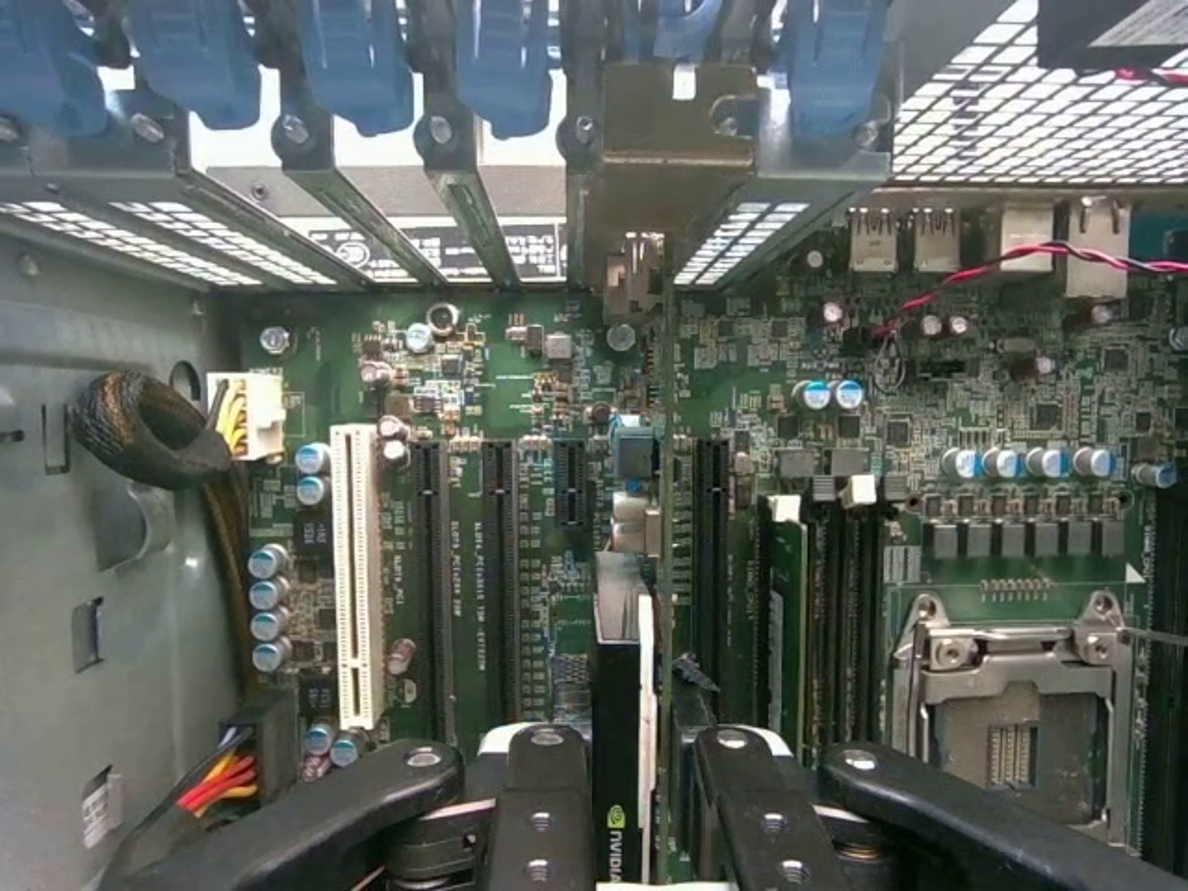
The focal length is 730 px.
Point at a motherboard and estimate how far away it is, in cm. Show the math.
Location: (897, 548)
Opposite edges: (252, 477), (1150, 554)
Apparent size = √((1150 - 252)² + (554 - 477)²) = 901 px
Physical size ≈ 27.4 cm
Depth = focal length · physical size / apparent size = 730 · 27.4 / 901 = 22.2 cm
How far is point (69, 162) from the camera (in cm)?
10.2
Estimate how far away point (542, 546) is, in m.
0.218
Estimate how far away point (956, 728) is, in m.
0.223
